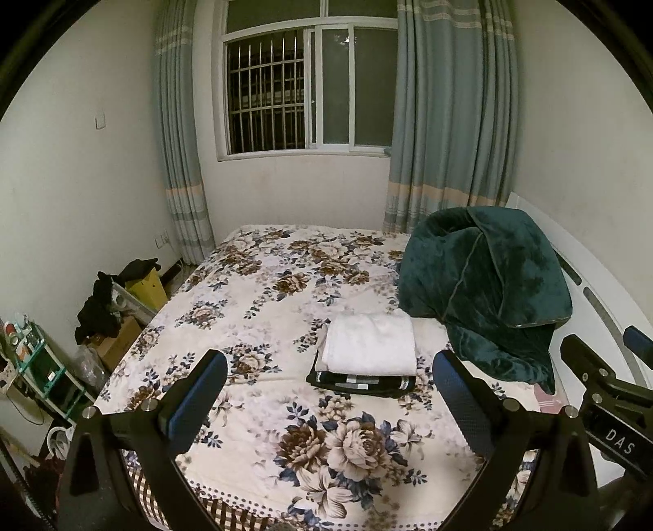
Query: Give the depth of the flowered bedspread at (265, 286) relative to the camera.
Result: 1.15 m
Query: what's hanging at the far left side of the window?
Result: it's a blue-grey curtain with pale stripes.
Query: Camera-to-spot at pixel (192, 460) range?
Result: 0.48 m
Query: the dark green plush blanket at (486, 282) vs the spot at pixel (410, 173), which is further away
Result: The spot at pixel (410, 173)
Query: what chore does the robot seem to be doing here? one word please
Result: folding
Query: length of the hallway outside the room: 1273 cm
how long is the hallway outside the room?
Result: the hallway outside the room is 1273 cm long.
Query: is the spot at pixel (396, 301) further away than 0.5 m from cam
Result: Yes
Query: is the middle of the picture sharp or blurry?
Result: fairly sharp
